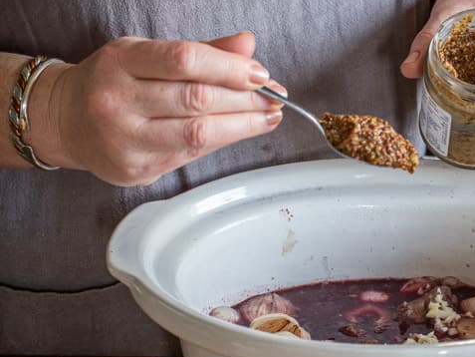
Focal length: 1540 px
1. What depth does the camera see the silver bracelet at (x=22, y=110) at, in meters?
0.898
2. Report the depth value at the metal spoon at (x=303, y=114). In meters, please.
0.937
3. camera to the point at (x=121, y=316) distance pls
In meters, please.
1.029
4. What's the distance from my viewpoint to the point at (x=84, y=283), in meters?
1.023
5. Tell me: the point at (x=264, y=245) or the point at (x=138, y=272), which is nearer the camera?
point at (x=138, y=272)
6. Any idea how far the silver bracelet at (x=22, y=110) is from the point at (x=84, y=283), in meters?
0.165
